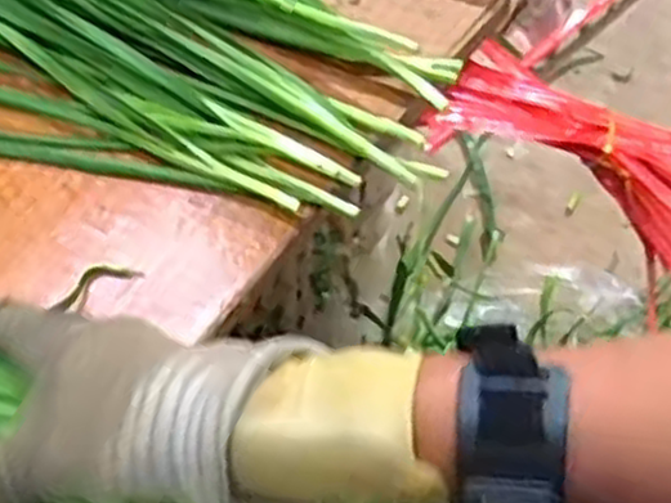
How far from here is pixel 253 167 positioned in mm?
493

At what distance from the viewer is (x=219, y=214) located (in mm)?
491

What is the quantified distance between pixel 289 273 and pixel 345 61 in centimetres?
13.7

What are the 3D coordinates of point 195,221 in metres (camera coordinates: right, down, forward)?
(-0.072, -0.014, 0.491)

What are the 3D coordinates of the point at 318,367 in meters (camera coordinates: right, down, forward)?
(-0.006, 0.040, 0.323)

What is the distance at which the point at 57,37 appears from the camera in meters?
0.524

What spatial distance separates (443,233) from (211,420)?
546mm

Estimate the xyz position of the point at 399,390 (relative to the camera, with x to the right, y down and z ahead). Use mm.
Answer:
(21, 47, 311)

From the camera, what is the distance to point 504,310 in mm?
698

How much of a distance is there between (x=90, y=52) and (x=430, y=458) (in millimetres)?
320

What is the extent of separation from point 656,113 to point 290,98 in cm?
50.6

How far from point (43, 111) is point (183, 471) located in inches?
10.85

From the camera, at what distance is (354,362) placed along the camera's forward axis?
0.327 m

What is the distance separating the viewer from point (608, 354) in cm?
30.4

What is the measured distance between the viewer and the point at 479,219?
0.818 metres

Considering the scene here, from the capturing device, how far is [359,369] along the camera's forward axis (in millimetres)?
323

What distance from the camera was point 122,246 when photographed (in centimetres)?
48.8

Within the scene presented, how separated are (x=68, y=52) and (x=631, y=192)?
1.082ft
